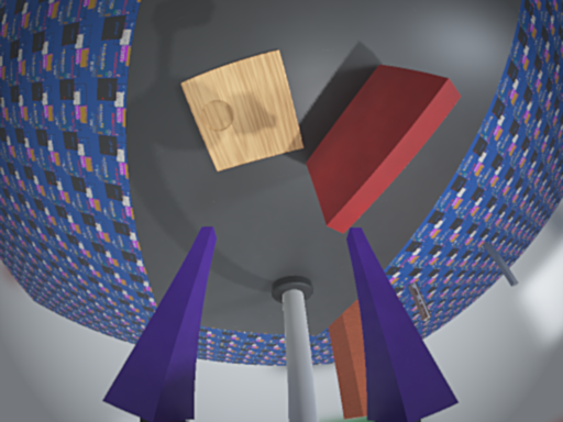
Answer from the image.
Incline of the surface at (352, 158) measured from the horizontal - 90 deg
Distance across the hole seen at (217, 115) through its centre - 39 mm
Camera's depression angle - 52 deg
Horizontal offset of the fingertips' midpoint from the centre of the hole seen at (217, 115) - 74 mm
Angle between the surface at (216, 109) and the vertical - 90 deg
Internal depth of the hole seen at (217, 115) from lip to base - 5 mm
